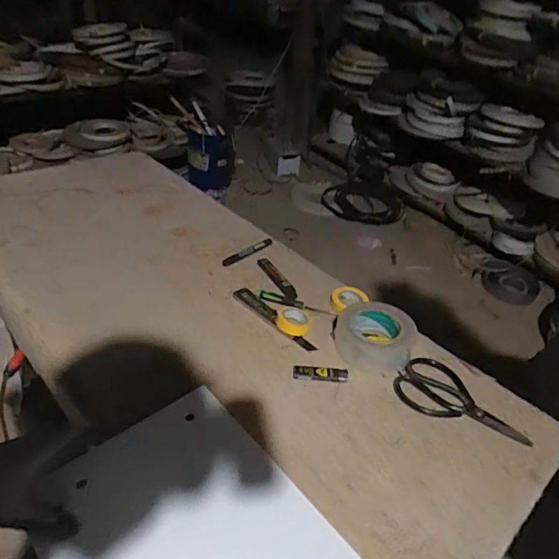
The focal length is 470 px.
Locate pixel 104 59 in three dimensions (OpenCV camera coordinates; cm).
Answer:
(-79.7, -99.9, 214.6)

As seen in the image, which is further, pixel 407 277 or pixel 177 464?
pixel 407 277

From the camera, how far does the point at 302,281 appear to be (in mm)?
919

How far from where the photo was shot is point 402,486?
580 mm

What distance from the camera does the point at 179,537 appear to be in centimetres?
49.4

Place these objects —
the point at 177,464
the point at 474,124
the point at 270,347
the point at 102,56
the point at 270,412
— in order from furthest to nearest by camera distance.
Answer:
the point at 474,124 > the point at 102,56 > the point at 270,347 > the point at 270,412 > the point at 177,464

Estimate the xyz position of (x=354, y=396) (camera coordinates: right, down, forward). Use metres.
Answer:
(0.109, 0.170, 0.685)

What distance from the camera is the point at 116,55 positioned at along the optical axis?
2.193 m

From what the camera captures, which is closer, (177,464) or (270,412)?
(177,464)

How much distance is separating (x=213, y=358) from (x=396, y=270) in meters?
1.869

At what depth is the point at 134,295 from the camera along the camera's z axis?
0.849 metres

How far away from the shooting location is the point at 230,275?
35.38 inches

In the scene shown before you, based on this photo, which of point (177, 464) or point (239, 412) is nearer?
point (177, 464)

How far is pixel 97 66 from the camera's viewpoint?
214.4 centimetres

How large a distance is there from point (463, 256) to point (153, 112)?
184.4 cm

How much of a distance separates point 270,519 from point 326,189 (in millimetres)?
2453

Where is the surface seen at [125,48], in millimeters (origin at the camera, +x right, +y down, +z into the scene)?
(-743, -1110, 2272)

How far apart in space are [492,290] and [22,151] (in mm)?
2524

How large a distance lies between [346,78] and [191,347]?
2214 millimetres

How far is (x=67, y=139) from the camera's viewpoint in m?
2.572

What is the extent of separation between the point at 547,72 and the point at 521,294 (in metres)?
1.013

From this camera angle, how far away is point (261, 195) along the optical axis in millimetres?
2840

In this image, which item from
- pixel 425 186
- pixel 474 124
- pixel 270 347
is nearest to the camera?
pixel 270 347
